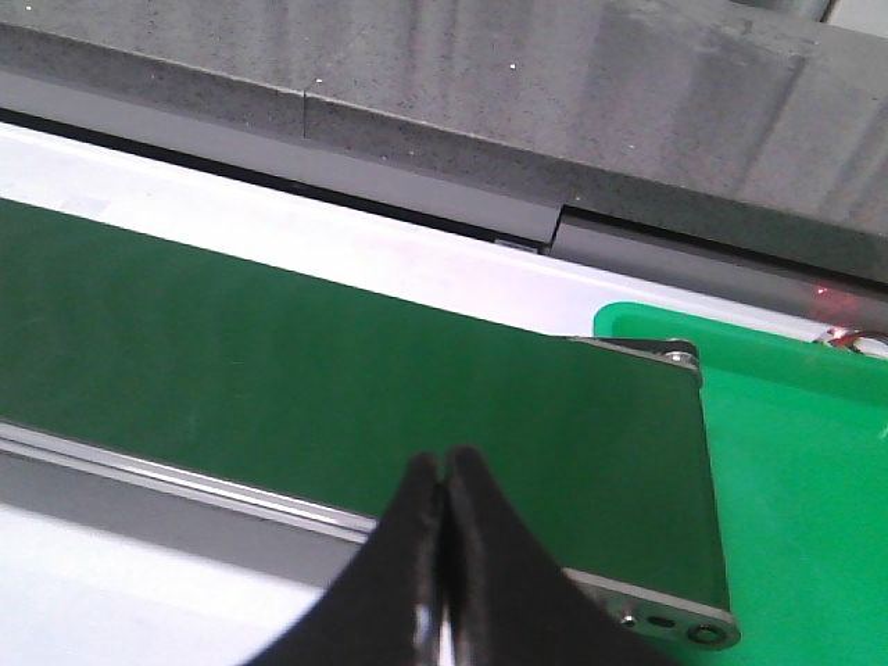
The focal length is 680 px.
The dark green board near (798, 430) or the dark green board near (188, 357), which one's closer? the dark green board near (188, 357)
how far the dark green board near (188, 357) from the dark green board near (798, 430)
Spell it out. forty centimetres
